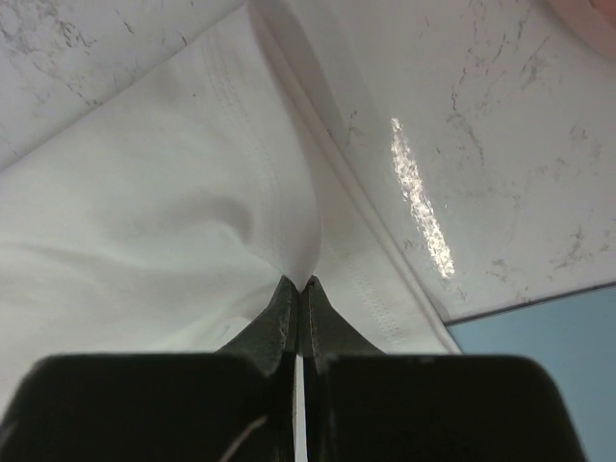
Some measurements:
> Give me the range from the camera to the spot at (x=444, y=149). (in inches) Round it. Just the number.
6
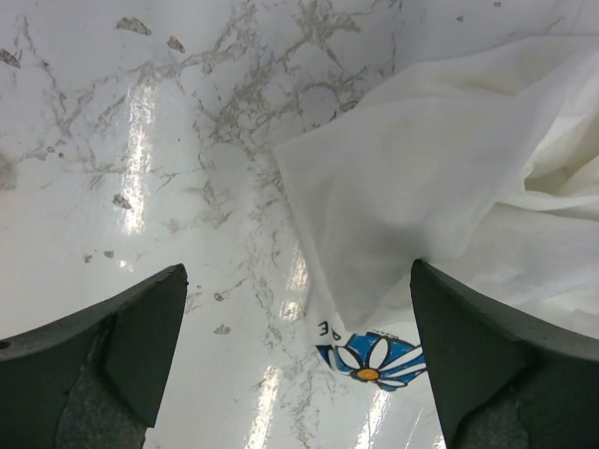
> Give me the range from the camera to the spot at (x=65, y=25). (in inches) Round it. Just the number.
7
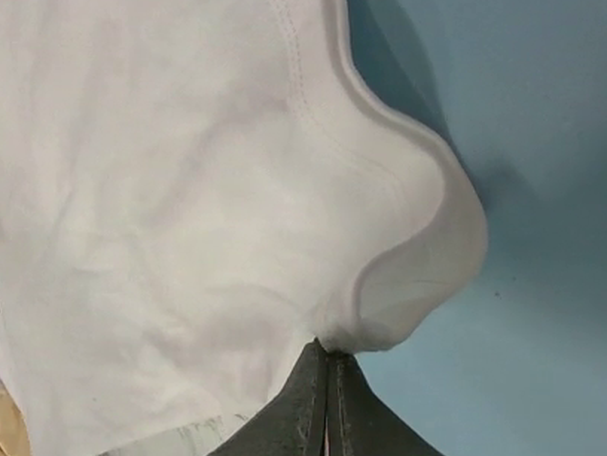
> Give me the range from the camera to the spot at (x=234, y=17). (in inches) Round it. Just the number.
7
